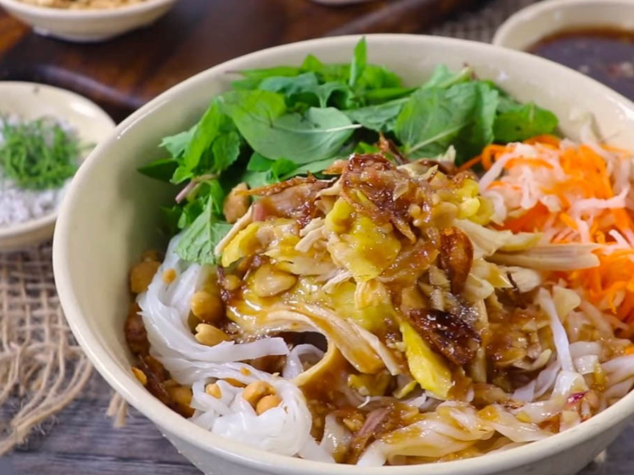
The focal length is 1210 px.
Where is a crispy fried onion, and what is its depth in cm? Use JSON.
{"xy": [382, 191], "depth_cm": 39.0}
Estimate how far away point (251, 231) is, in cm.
41.4
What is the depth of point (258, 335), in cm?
41.0
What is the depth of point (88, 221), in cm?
43.2
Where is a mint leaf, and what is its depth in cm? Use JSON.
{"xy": [287, 127], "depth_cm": 46.1}
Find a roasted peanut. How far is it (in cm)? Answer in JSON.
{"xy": [272, 281], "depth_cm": 40.9}
